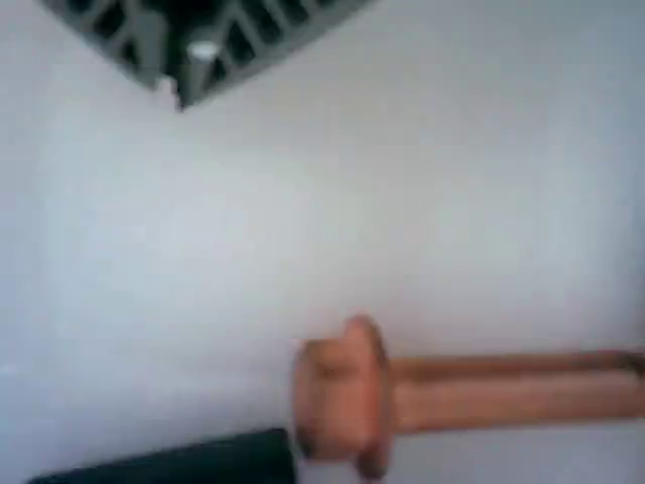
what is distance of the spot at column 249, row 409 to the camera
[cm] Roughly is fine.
I'd say 14 cm.
